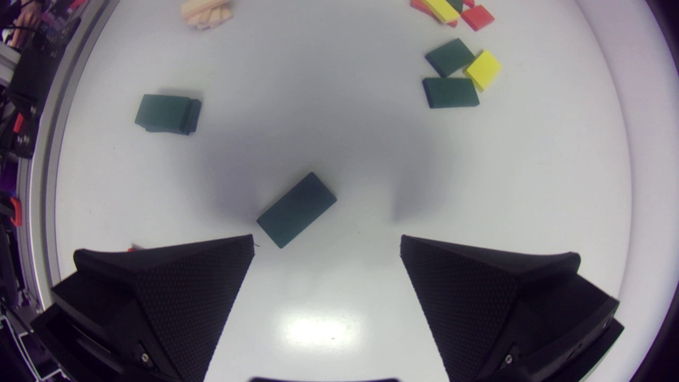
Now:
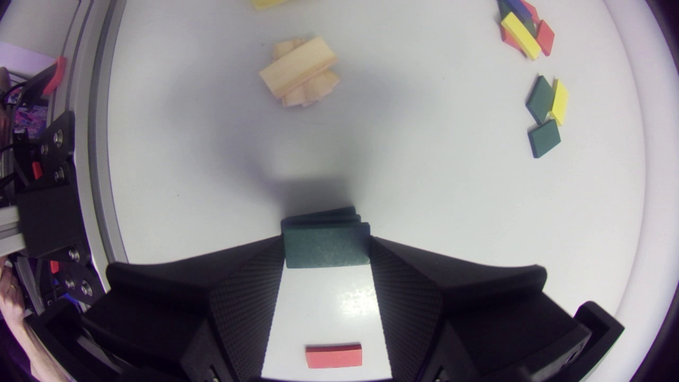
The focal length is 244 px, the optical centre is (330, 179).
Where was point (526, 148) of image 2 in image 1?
[420, 98]
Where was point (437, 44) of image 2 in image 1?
out of view
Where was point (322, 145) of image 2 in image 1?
[201, 55]
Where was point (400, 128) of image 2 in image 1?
[262, 49]
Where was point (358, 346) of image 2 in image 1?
hidden
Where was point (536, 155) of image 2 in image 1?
[432, 105]
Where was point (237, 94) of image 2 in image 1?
[171, 23]
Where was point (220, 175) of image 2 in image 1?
[136, 72]
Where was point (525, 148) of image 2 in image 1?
[419, 97]
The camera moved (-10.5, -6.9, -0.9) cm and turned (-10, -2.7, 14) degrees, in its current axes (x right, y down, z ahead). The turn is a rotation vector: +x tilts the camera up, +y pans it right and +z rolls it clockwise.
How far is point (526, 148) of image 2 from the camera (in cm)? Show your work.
Same point in image 1: (420, 98)
Lens distortion: too large to triangulate
Depth by eye ~ 14.2 cm
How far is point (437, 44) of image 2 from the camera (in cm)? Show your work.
Same point in image 1: out of view, so can't triangulate
Depth by eye ~ 13.6 cm
